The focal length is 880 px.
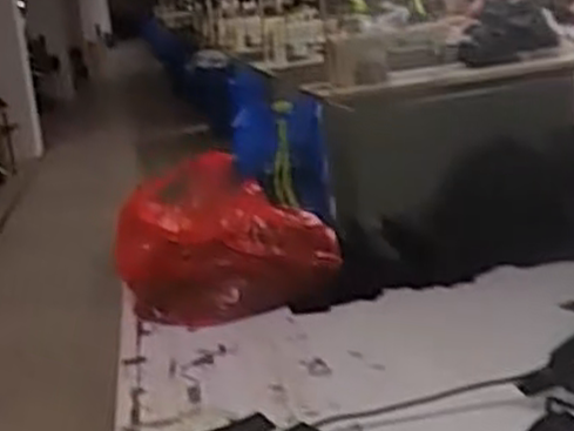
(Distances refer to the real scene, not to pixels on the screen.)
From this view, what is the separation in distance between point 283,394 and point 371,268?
1.195 ft

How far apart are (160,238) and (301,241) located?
22.6 centimetres

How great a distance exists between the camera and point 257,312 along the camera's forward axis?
1321mm

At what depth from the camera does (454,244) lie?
146.3cm

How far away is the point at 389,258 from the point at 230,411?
17.24 inches

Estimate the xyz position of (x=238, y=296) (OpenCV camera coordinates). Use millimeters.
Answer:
(-72, 120, 1322)

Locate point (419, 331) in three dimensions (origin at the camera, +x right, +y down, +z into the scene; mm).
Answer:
(175, 153, 1203)

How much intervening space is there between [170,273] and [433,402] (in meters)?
0.56

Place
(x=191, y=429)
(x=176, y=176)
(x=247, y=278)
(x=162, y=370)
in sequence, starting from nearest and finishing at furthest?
(x=191, y=429) < (x=162, y=370) < (x=247, y=278) < (x=176, y=176)

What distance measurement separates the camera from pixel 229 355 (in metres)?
1.20

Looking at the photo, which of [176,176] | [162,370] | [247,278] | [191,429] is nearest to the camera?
[191,429]

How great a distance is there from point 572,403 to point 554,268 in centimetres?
49.7

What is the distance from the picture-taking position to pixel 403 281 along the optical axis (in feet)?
4.49

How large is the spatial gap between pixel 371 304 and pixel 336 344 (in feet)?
0.55

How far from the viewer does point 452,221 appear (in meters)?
1.50

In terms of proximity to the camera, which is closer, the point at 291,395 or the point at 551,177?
the point at 291,395

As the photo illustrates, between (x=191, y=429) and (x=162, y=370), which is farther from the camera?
(x=162, y=370)

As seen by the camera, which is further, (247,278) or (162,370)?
(247,278)

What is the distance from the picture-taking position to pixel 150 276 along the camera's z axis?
1.41 meters

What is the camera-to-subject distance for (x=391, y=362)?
112.2cm

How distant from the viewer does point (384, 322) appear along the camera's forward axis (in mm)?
1267

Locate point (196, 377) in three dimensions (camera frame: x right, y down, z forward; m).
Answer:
(-0.116, 0.206, 1.136)

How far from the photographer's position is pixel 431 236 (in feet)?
4.83
